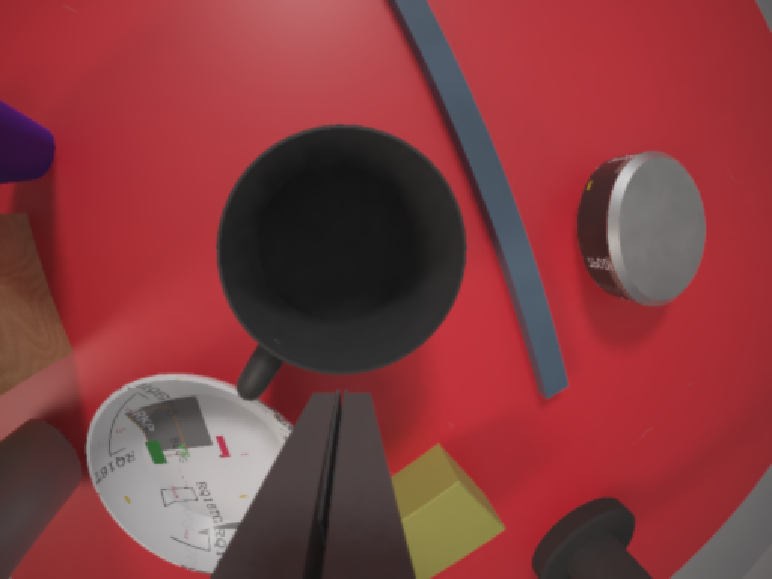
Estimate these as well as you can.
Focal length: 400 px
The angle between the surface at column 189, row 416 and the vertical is 90°.
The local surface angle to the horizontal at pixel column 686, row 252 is 0°.
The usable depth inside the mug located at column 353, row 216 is 2.5 inches.
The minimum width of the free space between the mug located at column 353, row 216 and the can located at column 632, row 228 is 3.6 inches.
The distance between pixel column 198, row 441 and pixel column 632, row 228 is 9.6 inches.
